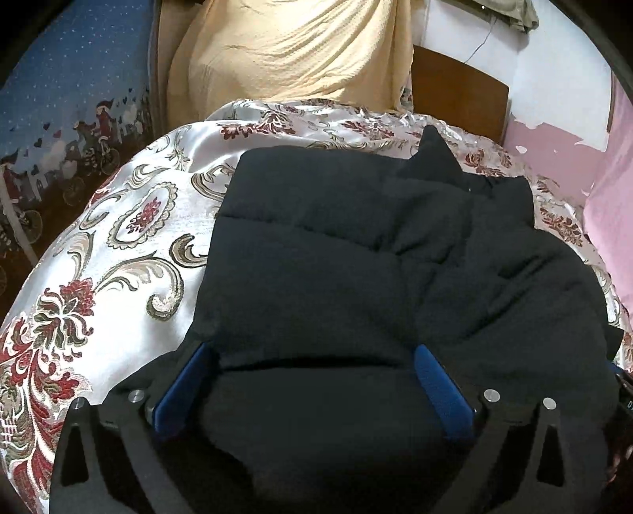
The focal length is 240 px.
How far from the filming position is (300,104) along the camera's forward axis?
1.923ft

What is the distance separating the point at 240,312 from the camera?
0.105 m

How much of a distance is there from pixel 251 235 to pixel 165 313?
0.220 feet

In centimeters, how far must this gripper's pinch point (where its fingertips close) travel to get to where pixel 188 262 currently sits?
9.5

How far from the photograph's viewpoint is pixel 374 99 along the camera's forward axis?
3.225 feet

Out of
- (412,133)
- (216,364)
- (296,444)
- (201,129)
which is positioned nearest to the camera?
(296,444)

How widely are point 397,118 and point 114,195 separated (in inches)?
43.82

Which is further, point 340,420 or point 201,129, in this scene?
point 201,129

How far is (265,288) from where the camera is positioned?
0.113m

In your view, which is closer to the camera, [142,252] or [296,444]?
[296,444]

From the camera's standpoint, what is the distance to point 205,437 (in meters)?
0.070

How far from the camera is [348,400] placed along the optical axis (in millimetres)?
88

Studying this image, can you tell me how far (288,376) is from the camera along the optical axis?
98 millimetres

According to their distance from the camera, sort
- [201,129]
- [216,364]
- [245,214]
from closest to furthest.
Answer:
[216,364], [245,214], [201,129]

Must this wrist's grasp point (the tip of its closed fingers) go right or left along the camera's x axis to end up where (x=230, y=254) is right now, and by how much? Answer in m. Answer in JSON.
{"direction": "left", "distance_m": 0.043}

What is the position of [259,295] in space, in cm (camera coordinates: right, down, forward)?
(-2.5, 0.9, 11.0)

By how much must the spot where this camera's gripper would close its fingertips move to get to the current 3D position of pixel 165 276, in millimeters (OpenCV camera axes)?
(-93, -34, 4)

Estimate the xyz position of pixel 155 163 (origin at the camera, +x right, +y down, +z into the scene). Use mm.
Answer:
(-202, -145, 240)

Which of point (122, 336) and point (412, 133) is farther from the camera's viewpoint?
point (412, 133)

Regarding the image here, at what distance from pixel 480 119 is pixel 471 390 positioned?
173.5 centimetres

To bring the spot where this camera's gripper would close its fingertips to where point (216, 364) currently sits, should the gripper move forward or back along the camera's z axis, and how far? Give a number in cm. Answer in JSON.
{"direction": "back", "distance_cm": 3.1}

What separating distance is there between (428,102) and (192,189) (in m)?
1.503

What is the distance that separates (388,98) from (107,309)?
1473 millimetres

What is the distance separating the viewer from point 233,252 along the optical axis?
0.124 metres

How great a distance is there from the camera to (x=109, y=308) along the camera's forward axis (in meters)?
0.110

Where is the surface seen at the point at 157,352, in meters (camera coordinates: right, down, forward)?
(-0.081, 0.040, 0.104)

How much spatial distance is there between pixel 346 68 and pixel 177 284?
109.3 centimetres
